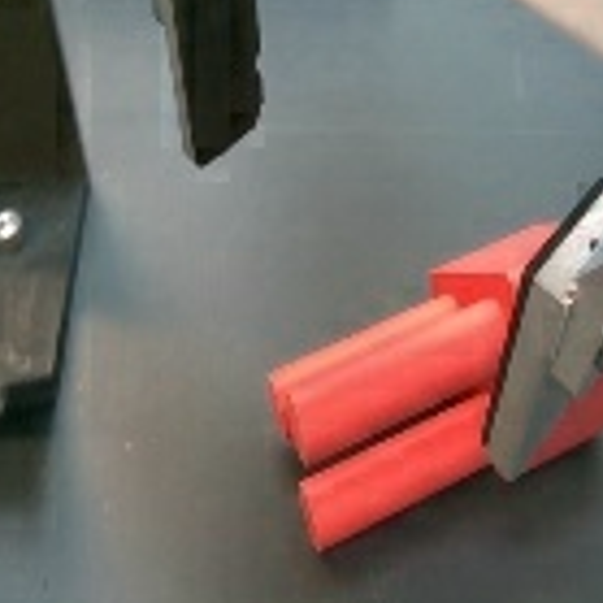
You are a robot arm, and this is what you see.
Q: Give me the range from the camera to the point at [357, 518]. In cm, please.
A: 18cm from the camera.
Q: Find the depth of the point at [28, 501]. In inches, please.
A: Somewhere near 8in.
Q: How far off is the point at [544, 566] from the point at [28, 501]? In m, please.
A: About 0.15m, straight-line.
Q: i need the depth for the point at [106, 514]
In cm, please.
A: I'd estimate 20cm.
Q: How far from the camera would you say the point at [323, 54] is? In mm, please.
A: Its depth is about 315mm.
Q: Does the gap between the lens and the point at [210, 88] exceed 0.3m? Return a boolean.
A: false
